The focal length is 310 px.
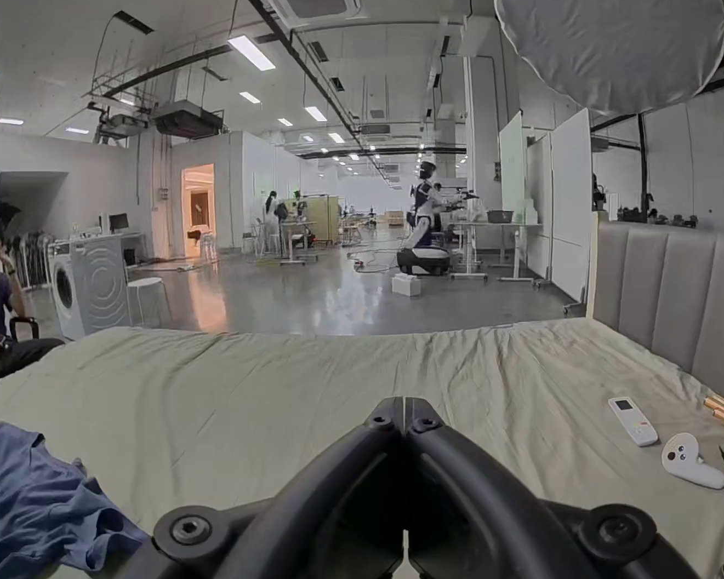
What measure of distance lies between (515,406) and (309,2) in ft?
12.61

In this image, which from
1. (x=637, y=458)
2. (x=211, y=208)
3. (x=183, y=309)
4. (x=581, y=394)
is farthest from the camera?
(x=211, y=208)

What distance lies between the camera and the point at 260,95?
21.265ft

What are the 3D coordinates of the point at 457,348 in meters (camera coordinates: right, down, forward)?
(0.265, 0.168, 0.840)

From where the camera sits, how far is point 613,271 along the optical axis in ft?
2.46

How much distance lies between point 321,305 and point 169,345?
7.329ft

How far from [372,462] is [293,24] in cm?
424.6

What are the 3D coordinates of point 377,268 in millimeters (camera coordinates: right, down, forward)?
(231, -316, 4734)

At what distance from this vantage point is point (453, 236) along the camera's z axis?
528.3cm

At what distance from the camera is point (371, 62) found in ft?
19.06

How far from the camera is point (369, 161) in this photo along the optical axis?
6.75 metres

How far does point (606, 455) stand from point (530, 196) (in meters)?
3.88

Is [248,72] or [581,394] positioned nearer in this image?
[581,394]

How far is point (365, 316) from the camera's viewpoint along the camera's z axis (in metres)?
2.71

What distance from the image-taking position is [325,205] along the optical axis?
268.46 inches

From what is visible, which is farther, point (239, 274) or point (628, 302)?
point (239, 274)

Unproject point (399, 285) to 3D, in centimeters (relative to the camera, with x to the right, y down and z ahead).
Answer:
(39.3, -4.5, 327.7)

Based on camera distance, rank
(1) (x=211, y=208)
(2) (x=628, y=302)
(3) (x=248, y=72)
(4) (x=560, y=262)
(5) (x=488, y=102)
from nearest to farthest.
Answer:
(2) (x=628, y=302) → (4) (x=560, y=262) → (5) (x=488, y=102) → (3) (x=248, y=72) → (1) (x=211, y=208)

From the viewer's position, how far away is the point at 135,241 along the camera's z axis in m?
5.98

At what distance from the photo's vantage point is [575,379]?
0.58 meters

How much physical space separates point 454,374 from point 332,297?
2797 mm

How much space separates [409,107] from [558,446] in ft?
26.18

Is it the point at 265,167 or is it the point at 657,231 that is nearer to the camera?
the point at 657,231
